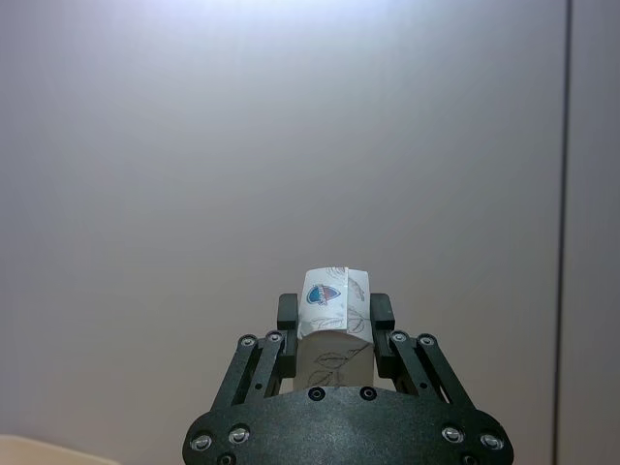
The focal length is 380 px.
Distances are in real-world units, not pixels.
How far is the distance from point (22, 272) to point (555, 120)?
737 mm

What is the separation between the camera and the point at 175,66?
20.91 inches

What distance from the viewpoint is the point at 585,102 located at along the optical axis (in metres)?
0.40

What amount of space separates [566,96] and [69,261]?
665mm

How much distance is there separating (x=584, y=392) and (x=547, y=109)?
11.35 inches

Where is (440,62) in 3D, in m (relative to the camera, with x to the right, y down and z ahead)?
(0.149, -0.197, 0.439)

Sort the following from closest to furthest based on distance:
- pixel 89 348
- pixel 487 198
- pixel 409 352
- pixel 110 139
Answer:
1. pixel 409 352
2. pixel 487 198
3. pixel 89 348
4. pixel 110 139

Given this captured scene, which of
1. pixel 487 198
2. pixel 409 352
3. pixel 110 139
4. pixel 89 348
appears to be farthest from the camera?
pixel 110 139

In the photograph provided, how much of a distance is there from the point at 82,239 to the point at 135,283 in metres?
0.12

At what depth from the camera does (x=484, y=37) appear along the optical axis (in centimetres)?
42.9

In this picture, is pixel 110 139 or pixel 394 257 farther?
pixel 110 139

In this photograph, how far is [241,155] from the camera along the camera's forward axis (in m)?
0.49

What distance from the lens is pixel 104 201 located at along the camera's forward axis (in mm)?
542

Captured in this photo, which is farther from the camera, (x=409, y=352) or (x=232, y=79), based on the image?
(x=232, y=79)

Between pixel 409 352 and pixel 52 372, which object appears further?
pixel 52 372

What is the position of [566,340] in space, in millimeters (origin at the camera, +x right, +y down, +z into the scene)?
(250, 106, 370)

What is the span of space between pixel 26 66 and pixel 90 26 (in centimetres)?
13.8

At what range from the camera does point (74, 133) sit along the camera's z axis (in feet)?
1.88

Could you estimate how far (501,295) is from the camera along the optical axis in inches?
15.45

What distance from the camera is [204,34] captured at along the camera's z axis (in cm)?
52.2

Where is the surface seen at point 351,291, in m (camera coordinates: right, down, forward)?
(0.018, 0.027, 0.174)

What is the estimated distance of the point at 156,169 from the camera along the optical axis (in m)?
0.52

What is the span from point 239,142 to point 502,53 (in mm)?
326
